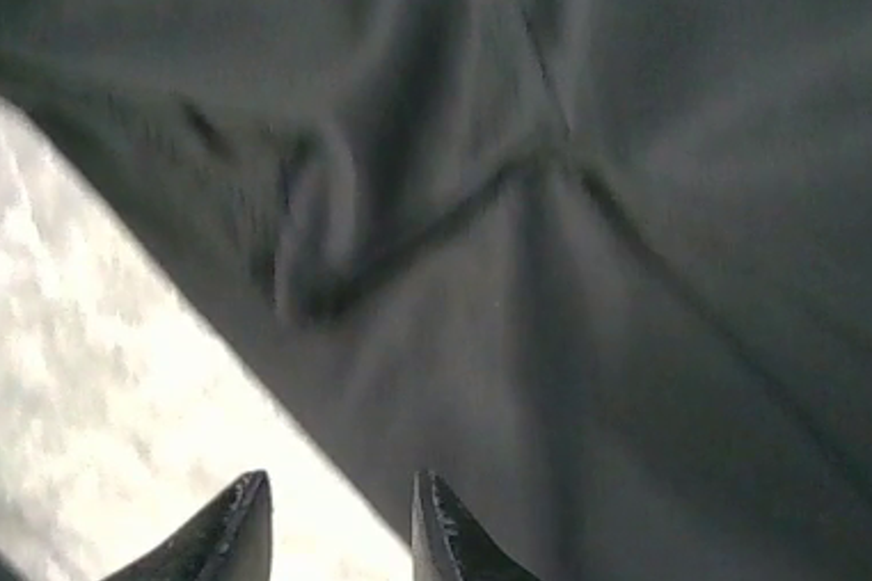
The forward distance from the fingertips along the approach axis to the black fabric at (619, 181) is 6 cm.
